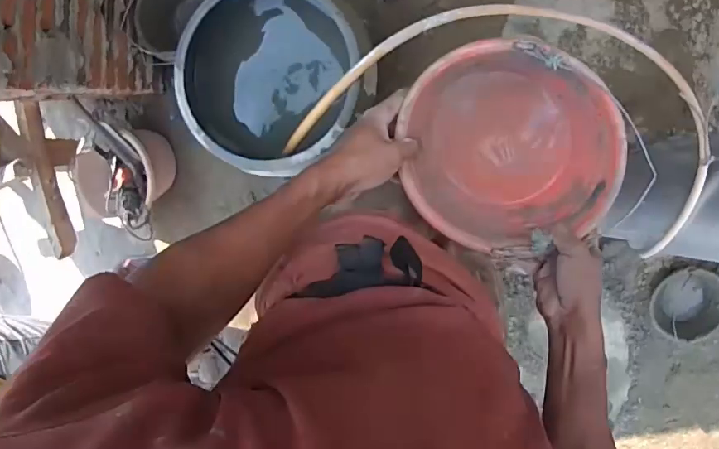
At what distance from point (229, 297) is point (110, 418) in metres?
0.25

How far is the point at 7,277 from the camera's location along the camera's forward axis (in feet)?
5.20

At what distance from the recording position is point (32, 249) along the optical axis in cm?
152.1

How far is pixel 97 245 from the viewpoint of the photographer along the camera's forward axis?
4.820ft

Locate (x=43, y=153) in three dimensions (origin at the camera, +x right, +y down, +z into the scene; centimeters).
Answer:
(-80.8, -15.4, 111.1)

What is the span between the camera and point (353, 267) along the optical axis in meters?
0.46

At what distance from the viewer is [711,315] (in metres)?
1.24

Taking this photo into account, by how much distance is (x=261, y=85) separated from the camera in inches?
41.56

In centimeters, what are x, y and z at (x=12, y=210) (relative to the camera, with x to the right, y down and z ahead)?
(-122.4, -0.7, 149.8)

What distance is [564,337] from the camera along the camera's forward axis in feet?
1.57

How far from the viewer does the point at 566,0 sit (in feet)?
3.85

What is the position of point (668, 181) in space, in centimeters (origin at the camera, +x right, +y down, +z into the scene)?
(67.9, -7.7, 97.6)

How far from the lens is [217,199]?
146.8cm
